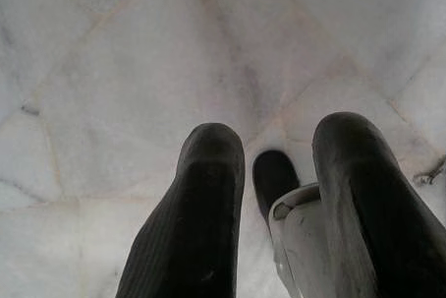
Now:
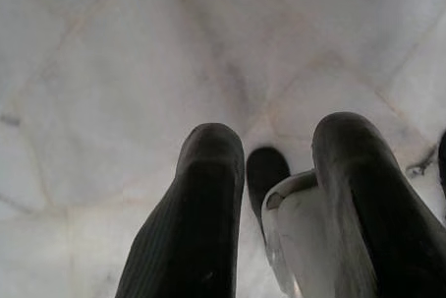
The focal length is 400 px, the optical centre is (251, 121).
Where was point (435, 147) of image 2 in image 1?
[445, 158]
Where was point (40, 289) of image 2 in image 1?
[48, 278]
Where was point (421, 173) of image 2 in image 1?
[429, 182]
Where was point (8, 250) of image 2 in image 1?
[19, 237]
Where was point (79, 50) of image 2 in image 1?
[100, 46]
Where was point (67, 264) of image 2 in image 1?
[75, 254]
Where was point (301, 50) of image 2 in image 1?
[316, 57]
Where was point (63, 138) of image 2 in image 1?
[80, 130]
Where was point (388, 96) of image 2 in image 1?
[400, 106]
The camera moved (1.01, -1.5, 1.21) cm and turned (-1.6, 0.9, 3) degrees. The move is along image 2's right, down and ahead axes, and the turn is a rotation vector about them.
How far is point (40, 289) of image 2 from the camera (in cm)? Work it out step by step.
In image 1: (48, 278)
Lens distortion: small
Corrected for the turn = (48, 278) rotated by (1.6, -0.9, -3) degrees = (51, 277)
Parallax in y = 277 - 289 = -12 px
Pixels from centre = 277 - 121 = 156 px
Depth = (focal length × move down - pixels from centre × move ahead) / parallax = (400 × (-1.5) - 156 × 1.21) / (-12) = (-600 - 188.76) / (-12) = -788.76 / (-12) = 65.7 cm
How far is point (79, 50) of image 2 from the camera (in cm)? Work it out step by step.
In image 1: (100, 46)
Lens distortion: small
Corrected for the turn = (100, 46) rotated by (1.6, -0.9, -3) degrees = (88, 42)
Parallax in x = 88 - 79 = 9 px, too small to triangulate
Estimated depth ≈ 63.6 cm
